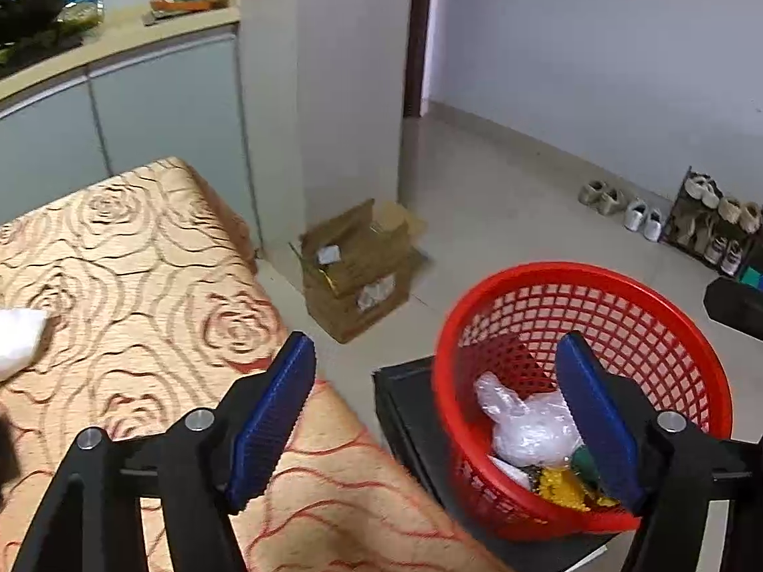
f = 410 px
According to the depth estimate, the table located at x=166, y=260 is 26.2 centimetres from the camera.
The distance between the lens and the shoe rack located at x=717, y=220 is 134.3 centimetres.
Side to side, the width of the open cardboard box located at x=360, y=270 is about 36.8 centimetres.
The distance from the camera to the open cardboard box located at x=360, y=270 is 96.7 centimetres.
